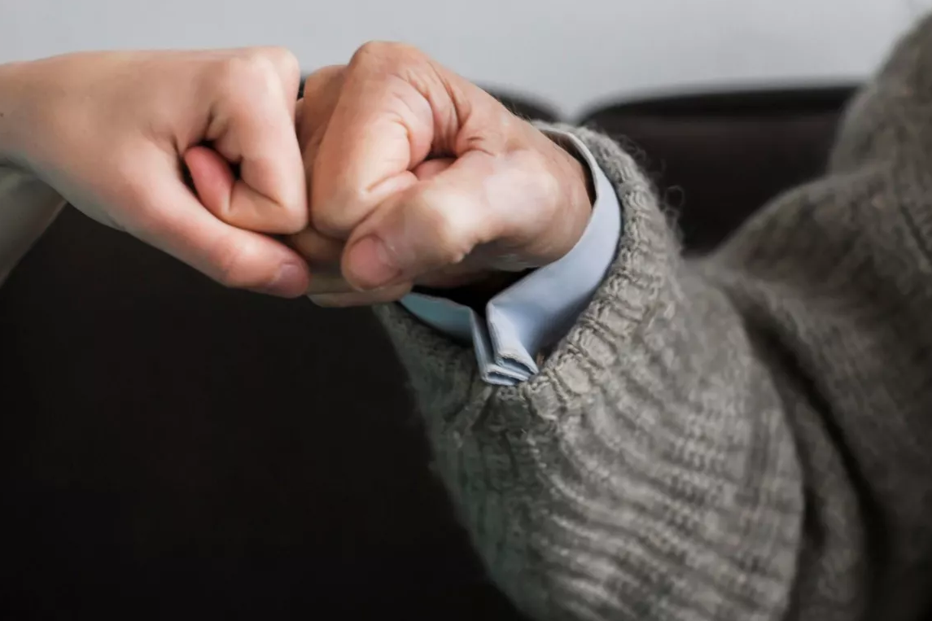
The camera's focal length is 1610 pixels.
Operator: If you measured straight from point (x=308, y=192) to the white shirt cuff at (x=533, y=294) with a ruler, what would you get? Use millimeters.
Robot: approx 94mm
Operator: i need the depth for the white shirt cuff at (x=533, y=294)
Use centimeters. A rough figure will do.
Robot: Looks like 51cm.
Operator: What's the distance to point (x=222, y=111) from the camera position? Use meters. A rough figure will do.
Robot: 0.46m, roughly.
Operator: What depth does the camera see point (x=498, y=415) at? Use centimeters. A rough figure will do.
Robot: Close to 52cm.
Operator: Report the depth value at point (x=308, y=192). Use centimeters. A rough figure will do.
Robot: Close to 46cm.
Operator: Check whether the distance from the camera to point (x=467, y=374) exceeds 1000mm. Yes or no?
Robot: No.
